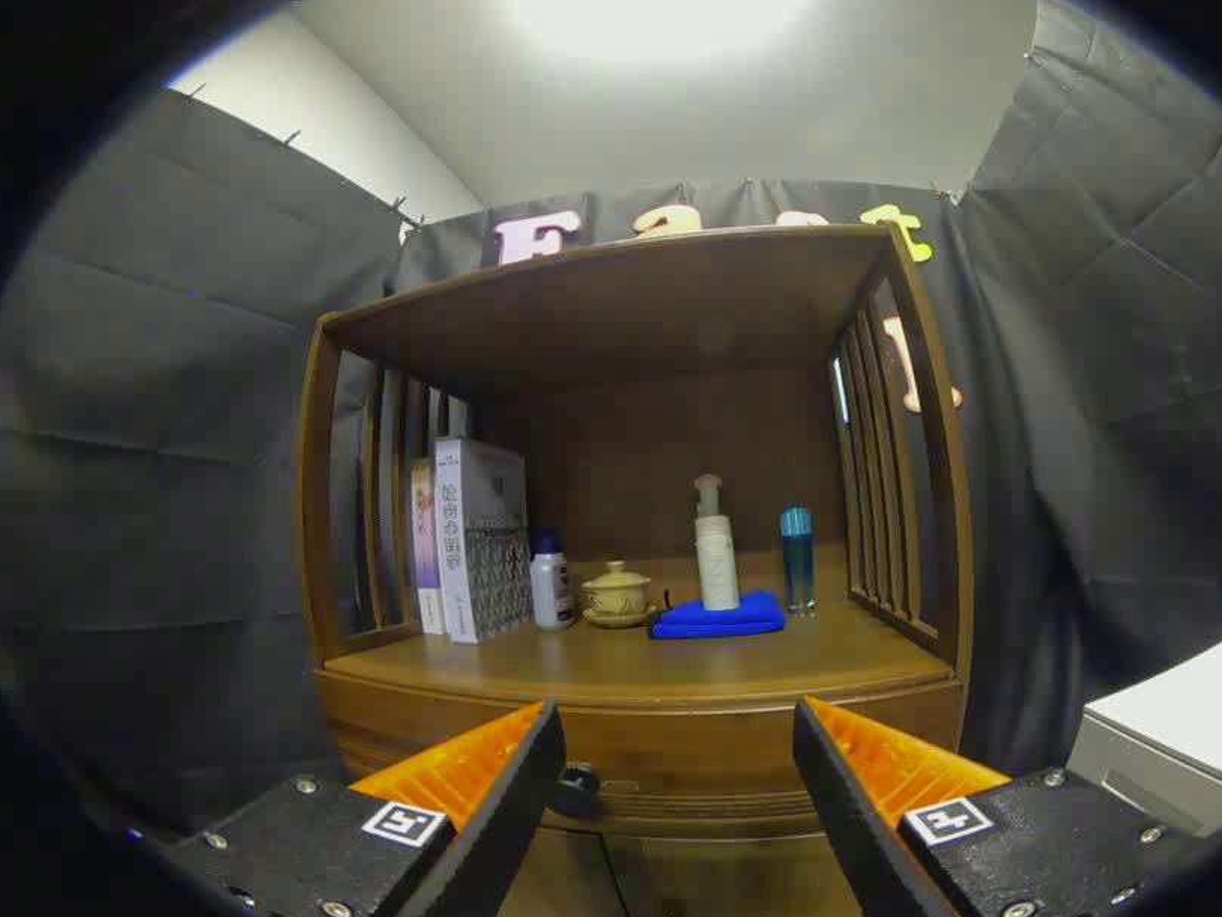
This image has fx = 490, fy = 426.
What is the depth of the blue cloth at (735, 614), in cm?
50.2
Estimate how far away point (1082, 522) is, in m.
0.78
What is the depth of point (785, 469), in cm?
65.6
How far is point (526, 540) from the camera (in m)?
0.63
